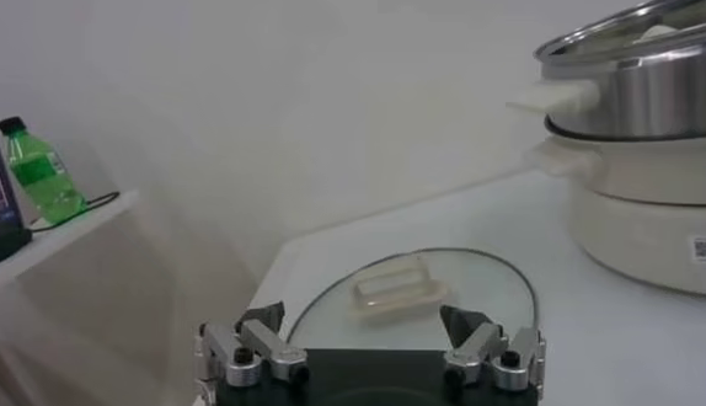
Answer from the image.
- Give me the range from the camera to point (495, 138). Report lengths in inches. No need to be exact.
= 27
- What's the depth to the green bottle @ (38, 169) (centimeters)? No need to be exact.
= 60
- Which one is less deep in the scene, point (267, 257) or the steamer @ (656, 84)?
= steamer @ (656, 84)
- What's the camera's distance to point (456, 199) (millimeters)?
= 699
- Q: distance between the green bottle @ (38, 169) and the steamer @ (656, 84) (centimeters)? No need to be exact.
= 76
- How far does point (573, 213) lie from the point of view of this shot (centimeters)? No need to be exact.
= 44
